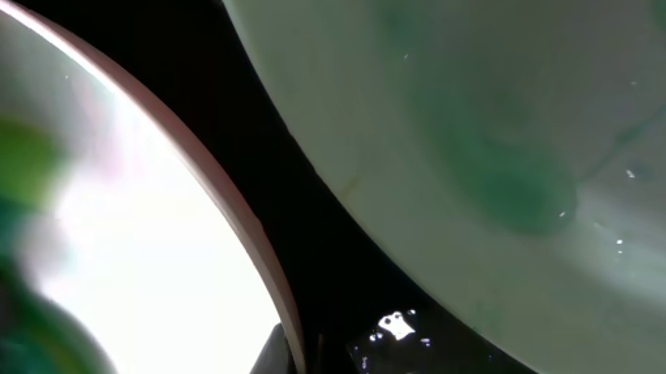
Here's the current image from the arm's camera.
Let me know the depth of the surface at (202,155). Roughly is fine.
=> Approximately 0.09 meters.
The surface at (319,372) vs the white plate near (172,269): is the first one farther from the camera? (yes/no)
=> No.
Compute the depth of the surface at (572,54) in camera coordinates. Roughly is fine.
=> Approximately 0.07 meters.
Estimate the camera's range to the mint plate near (510,138). Roughly is fine.
=> Approximately 0.08 meters.
In this picture, how far from the camera is the surface at (456,368)? Roughly is fine.
=> Approximately 0.10 meters.
Please report the distance between the lens and the surface at (54,318). Roughly is fine.
=> Approximately 0.11 meters.
Looking at this photo, what's the depth of the surface at (61,142)? Roughly is fine.
=> Approximately 0.09 meters.
How far away from the viewer does the surface at (63,261) sit? Roughly is fine.
=> Approximately 0.10 meters.
